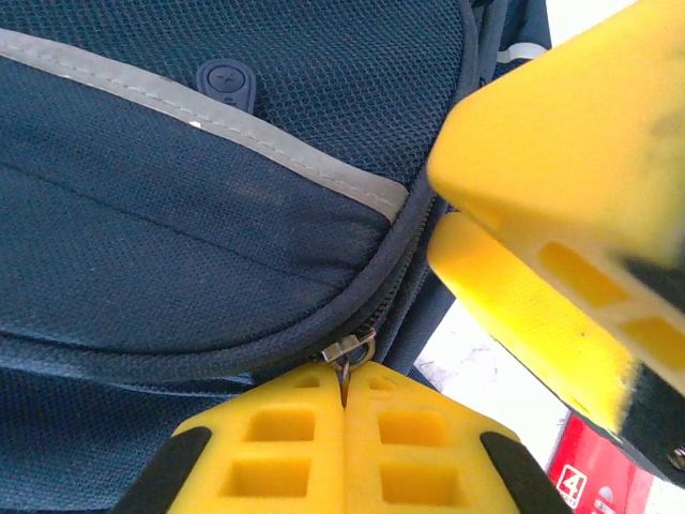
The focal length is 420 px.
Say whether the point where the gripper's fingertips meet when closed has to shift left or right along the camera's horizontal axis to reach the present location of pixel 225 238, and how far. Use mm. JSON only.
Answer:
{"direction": "left", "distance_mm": 24}

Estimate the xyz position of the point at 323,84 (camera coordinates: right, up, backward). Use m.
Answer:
(-0.004, 0.041, -0.100)

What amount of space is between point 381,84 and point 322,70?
1.5 cm

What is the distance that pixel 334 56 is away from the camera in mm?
103

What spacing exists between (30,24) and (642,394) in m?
0.153

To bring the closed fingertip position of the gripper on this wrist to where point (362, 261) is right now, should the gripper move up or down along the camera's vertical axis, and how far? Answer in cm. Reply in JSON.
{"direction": "up", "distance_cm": 2.8}

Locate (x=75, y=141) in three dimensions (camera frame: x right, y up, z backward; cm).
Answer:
(-5.0, 2.1, -7.8)

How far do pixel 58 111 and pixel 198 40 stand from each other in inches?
1.37

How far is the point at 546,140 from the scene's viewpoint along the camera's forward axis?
0.048 m

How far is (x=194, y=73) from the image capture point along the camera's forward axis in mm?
91

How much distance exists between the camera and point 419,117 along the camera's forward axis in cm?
10.4

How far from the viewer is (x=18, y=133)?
74mm

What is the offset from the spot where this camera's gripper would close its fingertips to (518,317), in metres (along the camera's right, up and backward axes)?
(0.042, 0.014, -0.007)

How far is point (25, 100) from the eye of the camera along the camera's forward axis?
0.247 ft

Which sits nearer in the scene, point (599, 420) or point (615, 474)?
point (599, 420)

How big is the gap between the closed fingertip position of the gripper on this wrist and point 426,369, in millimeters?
173

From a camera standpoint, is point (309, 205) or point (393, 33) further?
point (393, 33)

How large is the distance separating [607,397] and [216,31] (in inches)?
4.89

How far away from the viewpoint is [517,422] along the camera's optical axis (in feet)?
0.887

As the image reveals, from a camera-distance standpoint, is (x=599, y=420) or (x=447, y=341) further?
(x=447, y=341)

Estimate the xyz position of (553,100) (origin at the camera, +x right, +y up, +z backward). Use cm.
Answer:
(2.5, 1.8, -4.9)

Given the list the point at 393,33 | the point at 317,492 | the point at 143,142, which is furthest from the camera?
the point at 393,33

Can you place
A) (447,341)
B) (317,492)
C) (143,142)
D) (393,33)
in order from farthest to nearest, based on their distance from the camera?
1. (447,341)
2. (393,33)
3. (143,142)
4. (317,492)

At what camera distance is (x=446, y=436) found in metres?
0.064

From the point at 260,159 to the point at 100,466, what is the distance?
0.250 feet

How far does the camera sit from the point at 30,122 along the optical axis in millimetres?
75

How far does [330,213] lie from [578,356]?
6.8 cm
